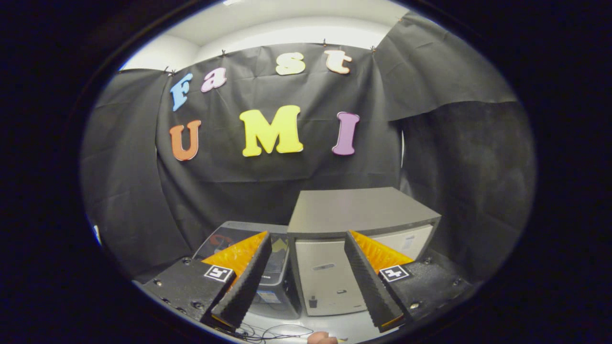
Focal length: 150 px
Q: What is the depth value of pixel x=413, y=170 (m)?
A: 0.751 meters
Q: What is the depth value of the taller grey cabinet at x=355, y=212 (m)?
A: 0.375 meters
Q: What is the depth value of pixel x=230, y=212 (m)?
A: 0.900 meters
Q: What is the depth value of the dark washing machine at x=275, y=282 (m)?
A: 0.358 meters
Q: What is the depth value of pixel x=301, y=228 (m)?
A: 0.317 meters
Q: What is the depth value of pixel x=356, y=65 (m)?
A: 0.797 meters
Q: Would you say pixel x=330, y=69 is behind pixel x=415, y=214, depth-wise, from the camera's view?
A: Yes
